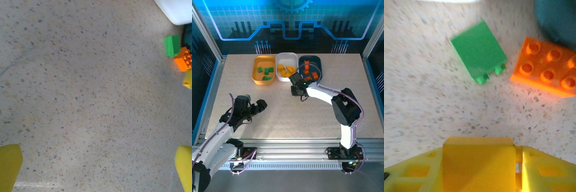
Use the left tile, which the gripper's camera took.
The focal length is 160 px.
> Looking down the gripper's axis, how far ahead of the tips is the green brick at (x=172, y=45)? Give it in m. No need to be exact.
0.26 m or so.
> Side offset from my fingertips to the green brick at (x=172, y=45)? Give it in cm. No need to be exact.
It's 15 cm right.
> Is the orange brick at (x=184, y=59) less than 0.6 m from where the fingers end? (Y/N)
Y
